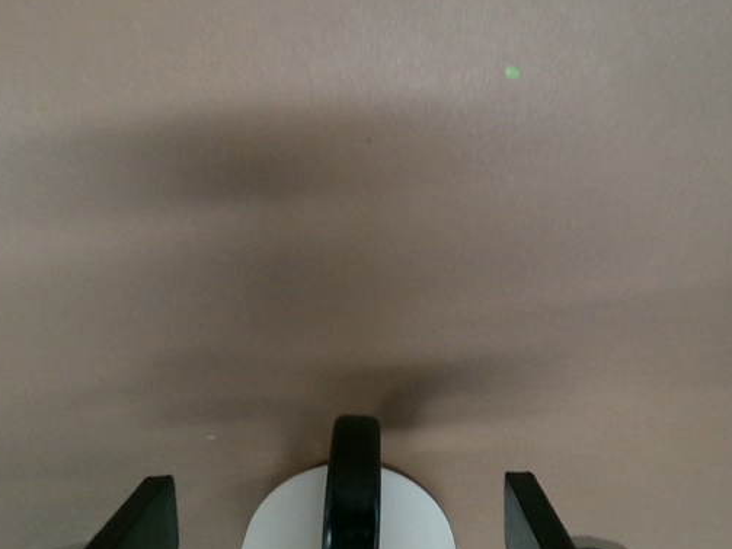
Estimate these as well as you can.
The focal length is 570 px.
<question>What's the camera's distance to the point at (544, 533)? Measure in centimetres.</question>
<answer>11.5 centimetres.</answer>
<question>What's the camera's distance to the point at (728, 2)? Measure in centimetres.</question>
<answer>18.1 centimetres.</answer>
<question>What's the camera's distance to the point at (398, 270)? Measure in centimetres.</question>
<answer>21.0 centimetres.</answer>
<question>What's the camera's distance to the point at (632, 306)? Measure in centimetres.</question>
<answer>21.2 centimetres.</answer>
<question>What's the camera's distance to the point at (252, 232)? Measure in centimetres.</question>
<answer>20.8 centimetres.</answer>
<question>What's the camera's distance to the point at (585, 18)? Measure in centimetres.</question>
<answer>18.4 centimetres.</answer>
